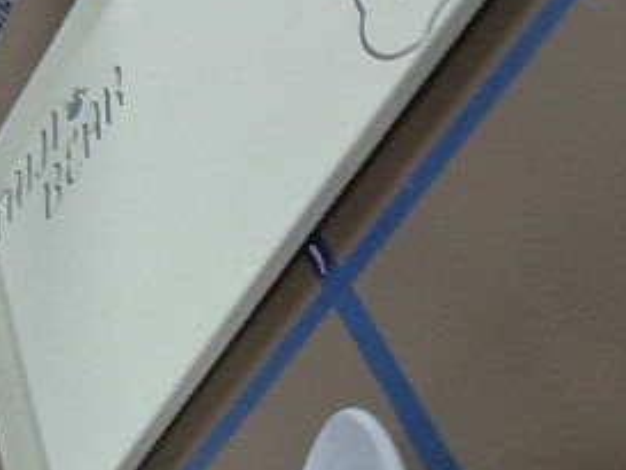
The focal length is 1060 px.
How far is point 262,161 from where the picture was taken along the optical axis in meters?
0.416

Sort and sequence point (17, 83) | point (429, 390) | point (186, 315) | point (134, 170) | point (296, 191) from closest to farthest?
1. point (429, 390)
2. point (296, 191)
3. point (186, 315)
4. point (134, 170)
5. point (17, 83)

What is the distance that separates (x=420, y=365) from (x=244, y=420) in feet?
0.281

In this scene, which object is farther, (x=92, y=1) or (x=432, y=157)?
(x=92, y=1)

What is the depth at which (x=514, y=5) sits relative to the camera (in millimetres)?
337

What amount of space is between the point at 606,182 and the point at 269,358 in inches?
5.65

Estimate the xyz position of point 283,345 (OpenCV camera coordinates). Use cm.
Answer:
(-1.0, 3.9, 37.3)

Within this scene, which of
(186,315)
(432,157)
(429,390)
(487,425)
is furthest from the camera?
(186,315)

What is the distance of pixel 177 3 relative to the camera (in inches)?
20.16

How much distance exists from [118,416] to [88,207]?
0.401ft

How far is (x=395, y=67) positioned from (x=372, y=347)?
0.327 feet

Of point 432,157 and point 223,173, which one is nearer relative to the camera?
point 432,157

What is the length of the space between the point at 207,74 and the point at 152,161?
47 mm

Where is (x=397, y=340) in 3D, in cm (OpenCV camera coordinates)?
(2.7, 3.3, 33.0)

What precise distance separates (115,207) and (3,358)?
0.338 feet

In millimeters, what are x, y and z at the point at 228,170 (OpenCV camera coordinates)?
(-34, -26, 433)

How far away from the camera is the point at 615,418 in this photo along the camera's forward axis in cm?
26.3

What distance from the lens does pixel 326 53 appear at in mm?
404

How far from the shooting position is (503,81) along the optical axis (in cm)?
32.9

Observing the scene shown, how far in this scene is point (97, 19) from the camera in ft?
1.890

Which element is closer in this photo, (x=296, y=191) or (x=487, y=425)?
(x=487, y=425)

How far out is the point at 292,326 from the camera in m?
0.372

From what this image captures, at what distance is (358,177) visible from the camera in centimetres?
37.0
